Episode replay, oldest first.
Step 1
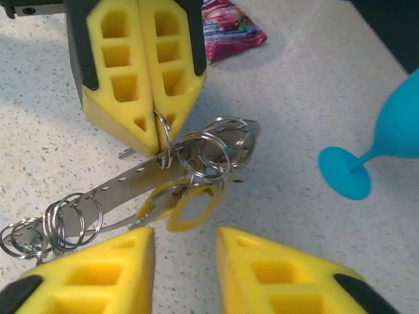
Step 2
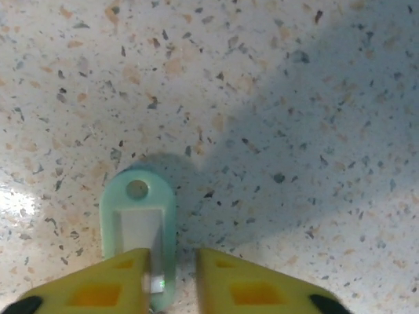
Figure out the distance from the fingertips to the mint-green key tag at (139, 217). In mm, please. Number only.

18

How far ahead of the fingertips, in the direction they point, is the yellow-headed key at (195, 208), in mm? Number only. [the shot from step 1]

46

